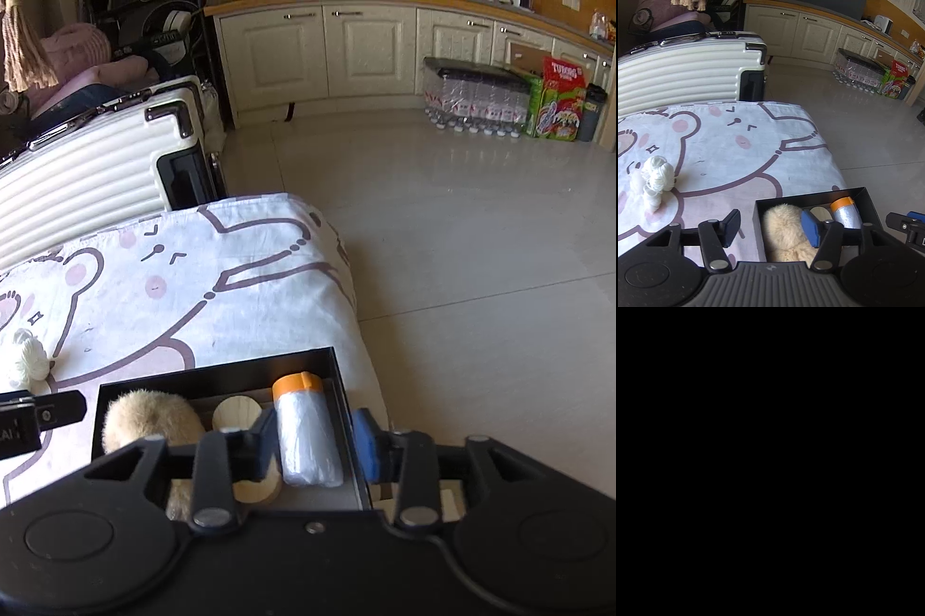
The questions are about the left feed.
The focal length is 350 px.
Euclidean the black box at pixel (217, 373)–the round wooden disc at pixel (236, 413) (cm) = 3.9
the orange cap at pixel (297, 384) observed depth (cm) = 27.1
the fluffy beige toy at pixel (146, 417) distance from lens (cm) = 22.7
